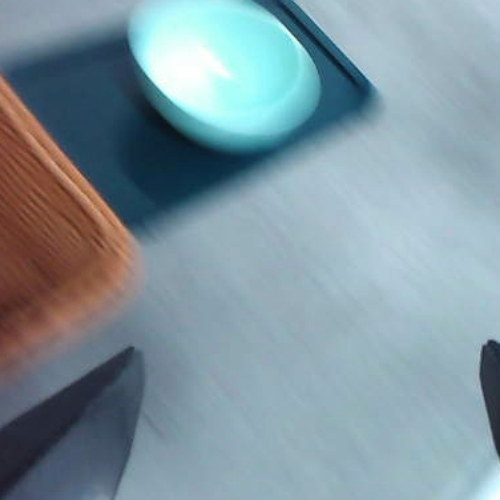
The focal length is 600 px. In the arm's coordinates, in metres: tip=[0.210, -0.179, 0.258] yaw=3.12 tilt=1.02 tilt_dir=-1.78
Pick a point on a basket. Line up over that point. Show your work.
Basket: pixel (21, 255)
Spot straight below the gripper: below the image
Error right in the image: about -0.111 m
Error up in the image: about 0.139 m
Image right, in the arm's axes = (cos(yaw), sin(yaw)) = (cos(3.12), sin(3.12)) = (-1.000, 0.022)
Image up, in the arm's axes = (-sin(yaw), cos(yaw)) = (-0.022, -1.000)
Move = error right * image right + error up * image up = -0.111 * (-1.000, 0.022) + 0.139 * (-0.022, -1.000) = (0.108, -0.141) m
Goal = tip + move = (0.210, -0.179) + (0.108, -0.141) = (0.318, -0.320) m
Distance to move = sqrt(0.108^2 + (-0.141)^2) = 0.178 m
Lined up before the move (within 0.02 m)? 0.178 >= 0.02, so no
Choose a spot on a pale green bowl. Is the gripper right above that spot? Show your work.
Pale green bowl: pixel (226, 72)
Spot straight below the gripper: below the image
Error right in the image: about -0.010 m
Error up in the image: about 0.326 m
Image right, in the arm's axes = (cos(yaw), sin(yaw)) = (cos(3.12), sin(3.12)) = (-1.000, 0.022)
Image up, in the arm's axes = (-sin(yaw), cos(yaw)) = (-0.022, -1.000)
Move = error right * image right + error up * image up = -0.010 * (-1.000, 0.022) + 0.326 * (-0.022, -1.000) = (0.003, -0.326) m
Goal = tip + move = (0.210, -0.179) + (0.003, -0.326) = (0.213, -0.505) m
Distance to move = sqrt(0.003^2 + (-0.326)^2) = 0.326 m
Lined up (within 0.02 m)? 0.326 >= 0.02, so no
